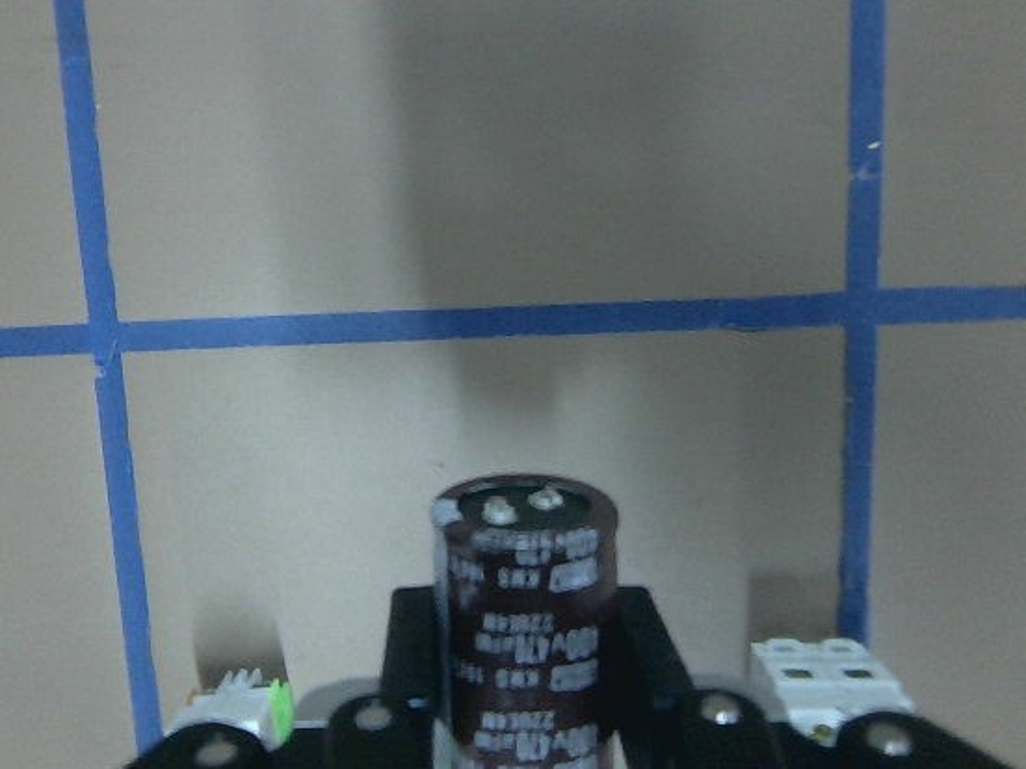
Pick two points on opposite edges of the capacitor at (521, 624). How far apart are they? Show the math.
True size ≈ 2.7 cm
Edge pixels: (439, 624), (608, 624)
Size in the image = 608 − 439 = 169 px
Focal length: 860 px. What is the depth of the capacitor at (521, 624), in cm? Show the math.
Depth = focal length × true size / size in the image = 860 × 2.7 / 169 = 13.7 cm
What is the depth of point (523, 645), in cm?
13.3
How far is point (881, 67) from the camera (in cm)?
24.5
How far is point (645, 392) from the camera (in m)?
0.26
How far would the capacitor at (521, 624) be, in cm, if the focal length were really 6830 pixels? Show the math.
Depth = focal length × true size / size in the image = 6830 × 2.7 / 169 = 109.1 cm
